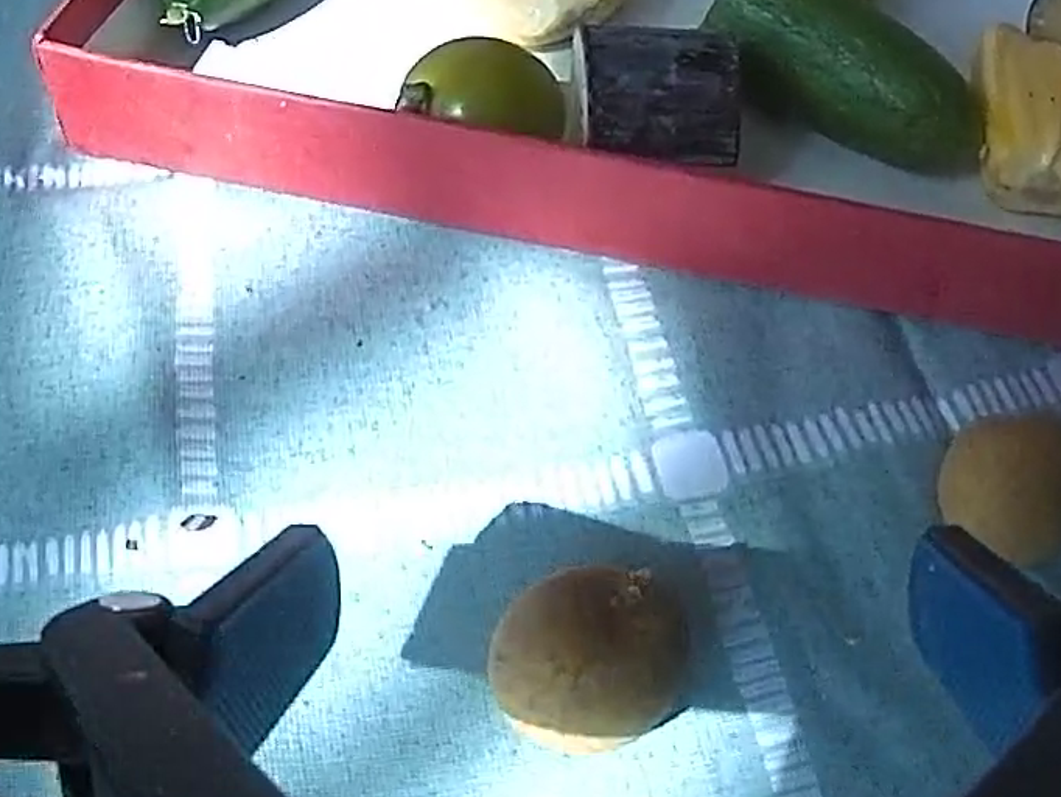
the small round brown-yellow fruit at x=590, y=653 distance from viewpoint (centimetres) ... 16
width of the small round brown-yellow fruit at x=590, y=653 in scene (centimetres) ... 3
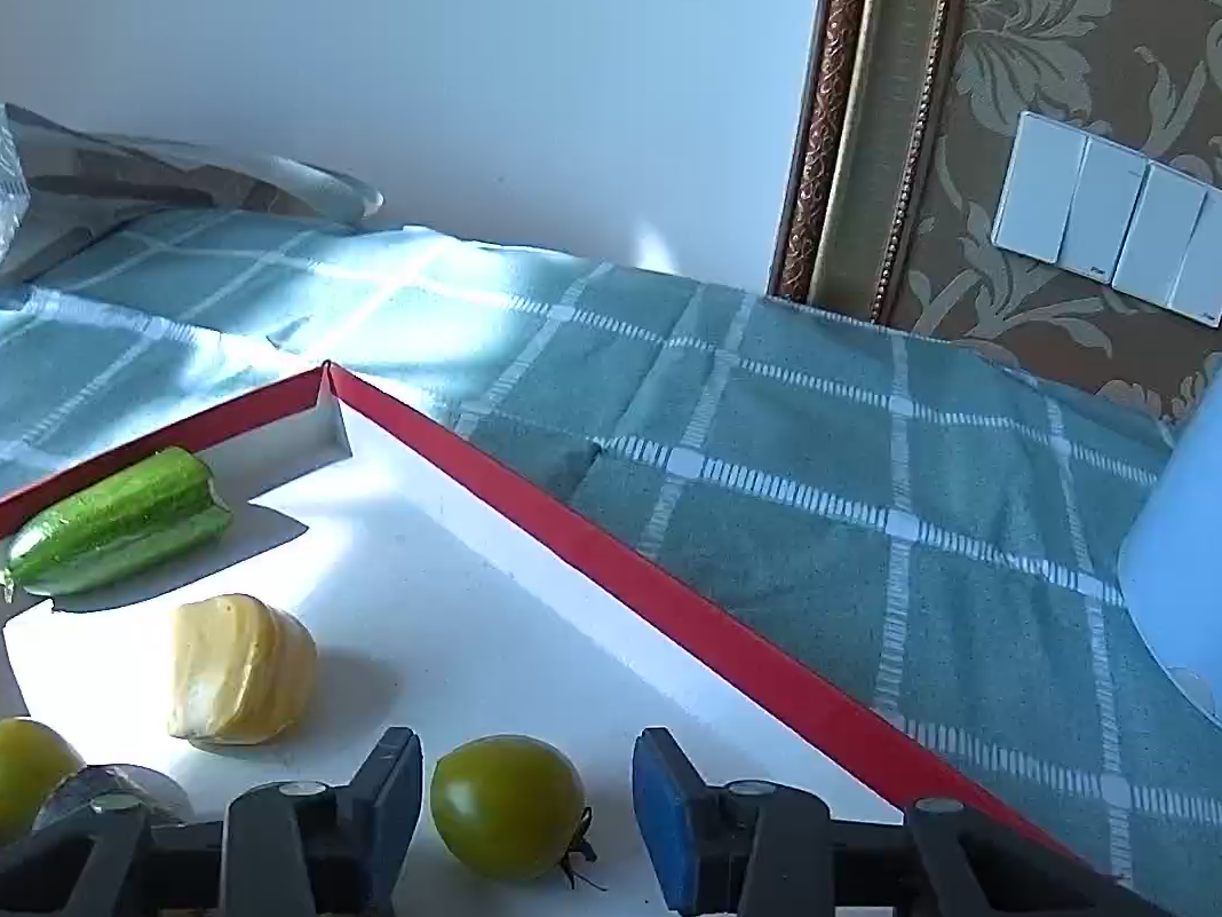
the green tomato at x=507, y=801 distance from viewpoint (centimetres) ... 18
width of the green tomato at x=507, y=801 in scene (centimetres) ... 3
